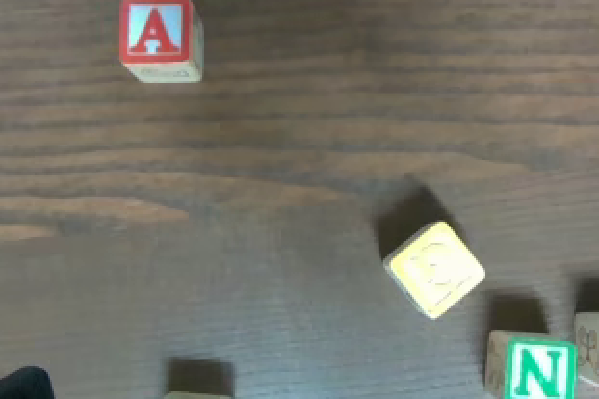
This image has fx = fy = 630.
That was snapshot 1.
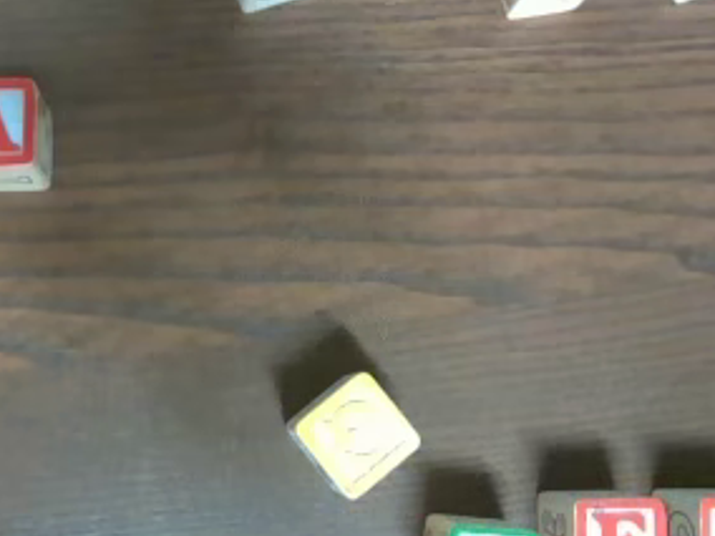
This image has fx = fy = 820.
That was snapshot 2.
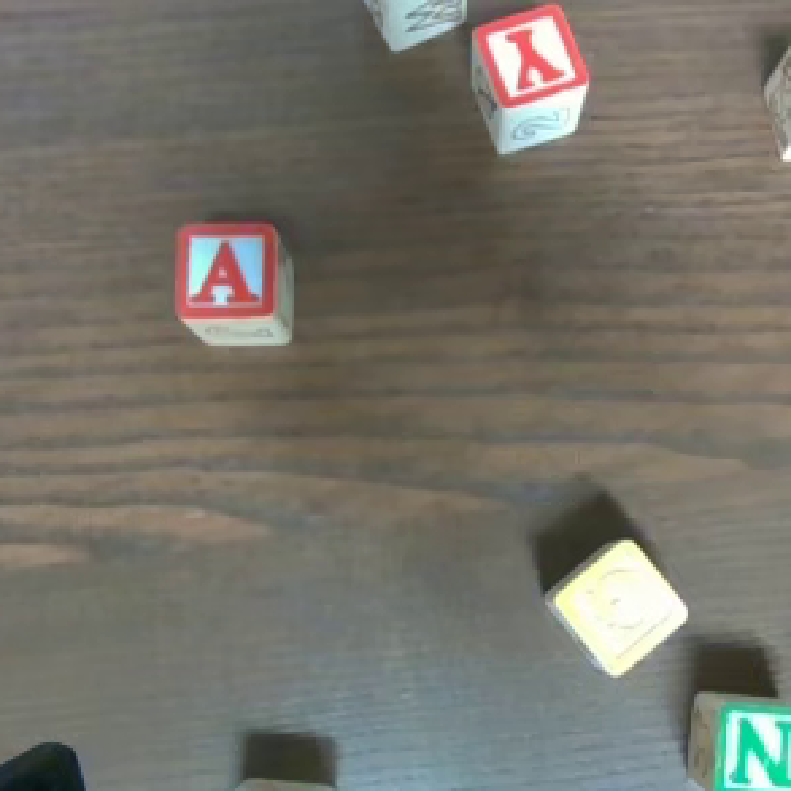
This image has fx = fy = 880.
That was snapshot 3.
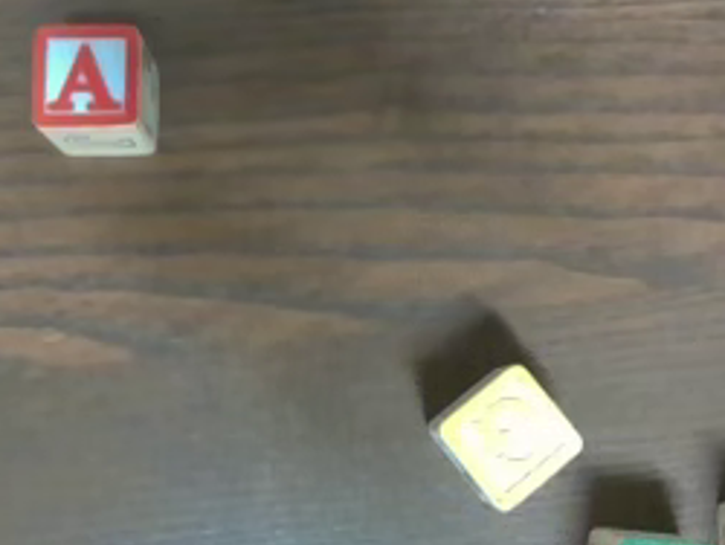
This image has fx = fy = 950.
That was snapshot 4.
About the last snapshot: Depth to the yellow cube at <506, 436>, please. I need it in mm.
260 millimetres.
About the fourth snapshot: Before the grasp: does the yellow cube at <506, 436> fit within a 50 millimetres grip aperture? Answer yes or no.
Yes.
